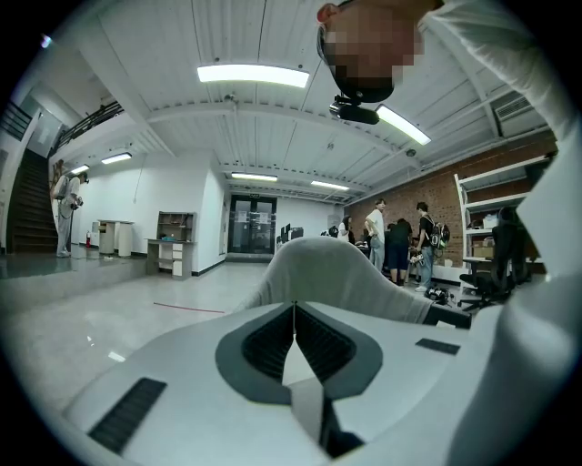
**Question:** Determine whether the grey backrest @ (336, 273) is positioned at a distance of less than 2 feet from the camera. Answer in JSON.
**Answer:** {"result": true}

**Question:** Give me the depth of the surface at (295, 213). [feet] Answer in JSON.
**Answer:** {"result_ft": 15.8}

**Question:** So how far away from us is the surface at (278, 112) in this picture (feet)? Answer in JSON.
**Answer:** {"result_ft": 5.6}

**Question:** Check if the surface at (288, 232) is closer to camera than the surface at (176, 248). Answer in JSON.
**Answer:** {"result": false}

**Question:** Tell me how far into the scene the surface at (315, 141) sits, measured from the camera. [feet] Answer in JSON.
**Answer:** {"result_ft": 8.5}

**Question:** Which is farther away in this picture, the surface at (287, 149) or the surface at (379, 311)? Answer in JSON.
**Answer:** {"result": "surface at (287, 149)"}

**Question:** How far from the surface at (288, 232) is the grey backrest @ (336, 273) (feet)? Answer in JSON.
**Answer:** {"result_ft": 10.1}

